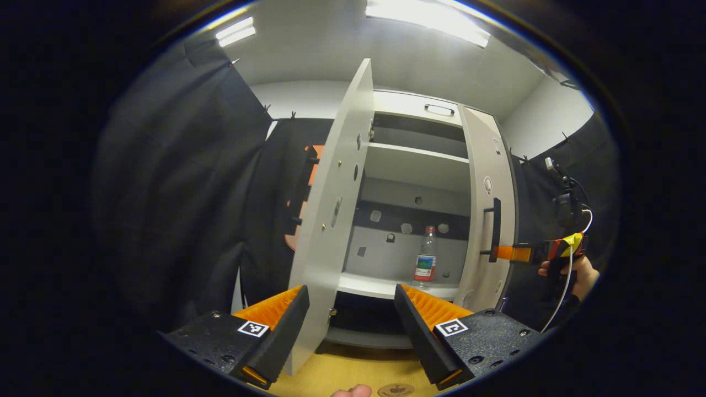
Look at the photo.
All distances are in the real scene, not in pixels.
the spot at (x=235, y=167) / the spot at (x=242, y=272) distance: 610 millimeters.
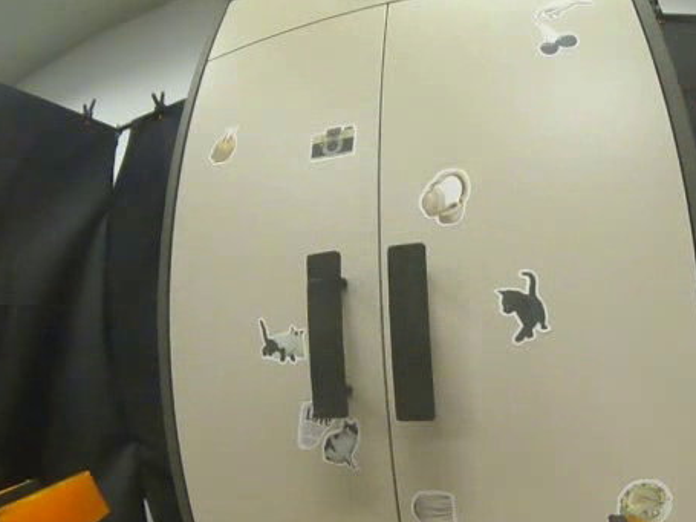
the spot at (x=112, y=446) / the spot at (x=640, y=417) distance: 1163 millimeters.
